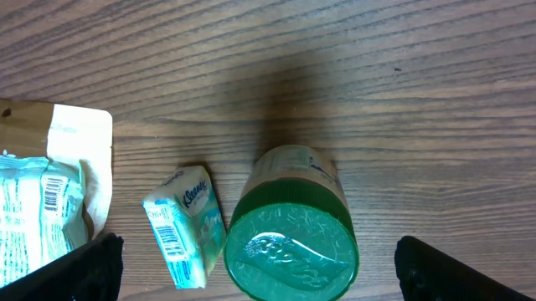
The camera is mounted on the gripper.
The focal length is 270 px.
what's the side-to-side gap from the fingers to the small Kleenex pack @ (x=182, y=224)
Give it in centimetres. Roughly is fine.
Should be 5 cm to the left.
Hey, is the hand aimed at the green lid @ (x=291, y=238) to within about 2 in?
Yep
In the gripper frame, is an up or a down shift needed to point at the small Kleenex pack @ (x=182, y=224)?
It's down in the gripper's frame.
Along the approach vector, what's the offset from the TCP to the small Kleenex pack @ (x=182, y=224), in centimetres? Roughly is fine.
6 cm more.
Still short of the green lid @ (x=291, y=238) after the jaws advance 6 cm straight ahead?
Nope
